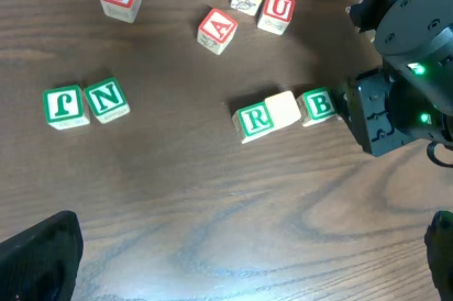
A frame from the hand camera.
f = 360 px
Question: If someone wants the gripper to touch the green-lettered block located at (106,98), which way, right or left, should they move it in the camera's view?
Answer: left

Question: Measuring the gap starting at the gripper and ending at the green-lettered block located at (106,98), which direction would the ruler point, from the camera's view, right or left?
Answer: left

